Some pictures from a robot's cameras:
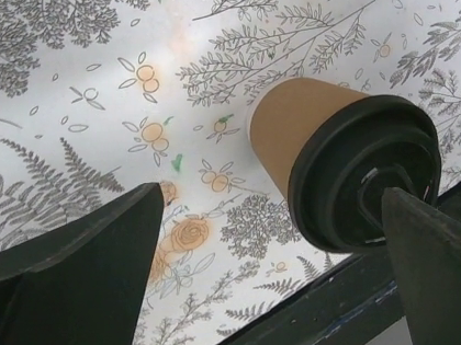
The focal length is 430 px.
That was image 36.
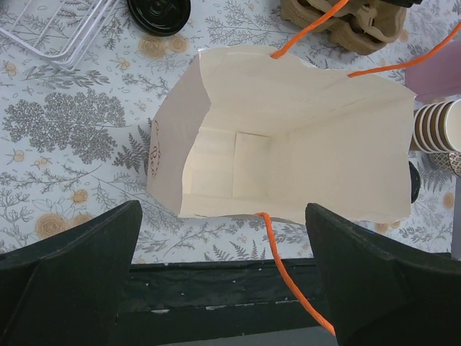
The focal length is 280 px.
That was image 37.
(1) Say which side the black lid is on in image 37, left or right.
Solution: left
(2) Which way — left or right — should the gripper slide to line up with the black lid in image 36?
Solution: right
